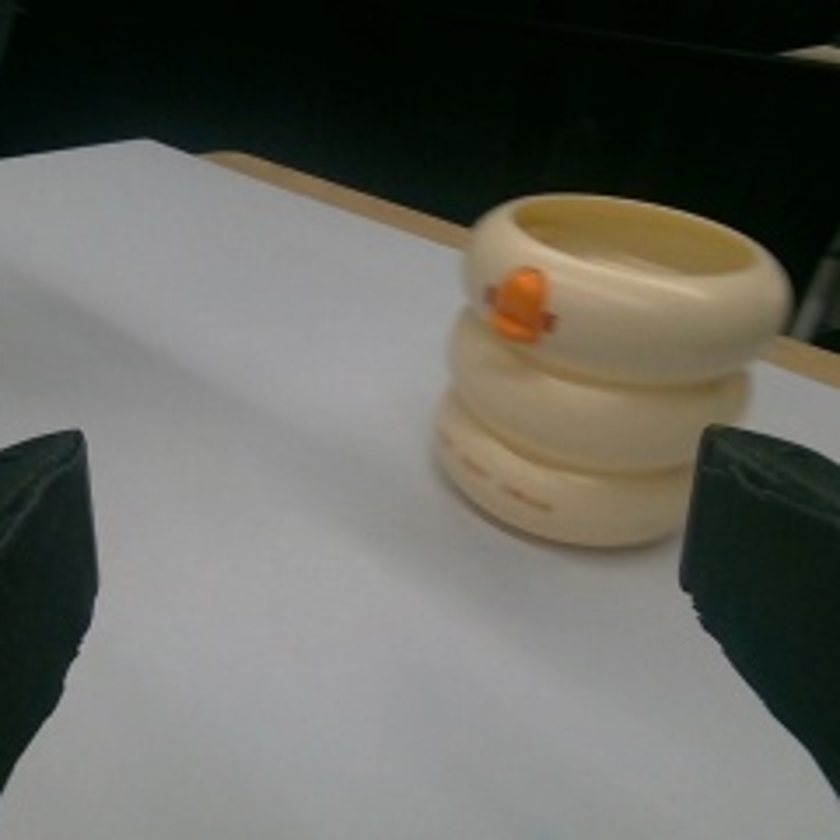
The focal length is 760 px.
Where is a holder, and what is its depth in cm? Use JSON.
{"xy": [614, 369], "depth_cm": 22.3}
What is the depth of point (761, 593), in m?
0.080
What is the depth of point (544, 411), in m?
0.236
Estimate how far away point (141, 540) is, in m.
0.254
